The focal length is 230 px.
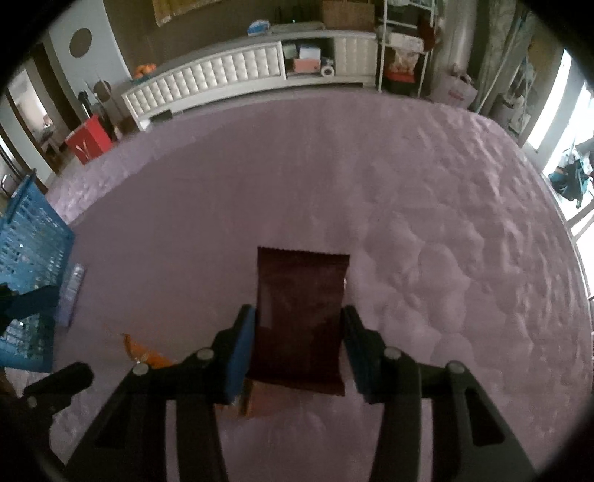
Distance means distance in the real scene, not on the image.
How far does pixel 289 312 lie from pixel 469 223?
7.06 inches

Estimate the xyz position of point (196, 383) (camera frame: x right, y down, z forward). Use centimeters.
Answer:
(-3.7, 4.7, 6.5)

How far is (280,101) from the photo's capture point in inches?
11.34

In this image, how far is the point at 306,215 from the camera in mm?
185

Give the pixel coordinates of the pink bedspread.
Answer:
(427, 222)

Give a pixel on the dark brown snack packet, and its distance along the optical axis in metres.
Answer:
[302, 319], 0.123 metres

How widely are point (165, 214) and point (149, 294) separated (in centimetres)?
8.6

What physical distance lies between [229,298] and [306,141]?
182 millimetres

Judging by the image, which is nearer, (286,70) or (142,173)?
(142,173)

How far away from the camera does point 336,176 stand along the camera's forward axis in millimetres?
203

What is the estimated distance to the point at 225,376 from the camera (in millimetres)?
73

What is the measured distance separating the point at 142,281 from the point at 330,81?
1.476 meters

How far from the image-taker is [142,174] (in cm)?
24.6

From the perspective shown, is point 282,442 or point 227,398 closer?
point 227,398

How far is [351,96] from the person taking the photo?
28.2 centimetres

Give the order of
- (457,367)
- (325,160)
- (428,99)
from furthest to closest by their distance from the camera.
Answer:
(428,99), (325,160), (457,367)

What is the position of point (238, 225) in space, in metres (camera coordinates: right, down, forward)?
(-0.051, -0.022, 0.188)

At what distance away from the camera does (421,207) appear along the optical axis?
179mm

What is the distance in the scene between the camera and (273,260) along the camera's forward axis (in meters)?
0.137
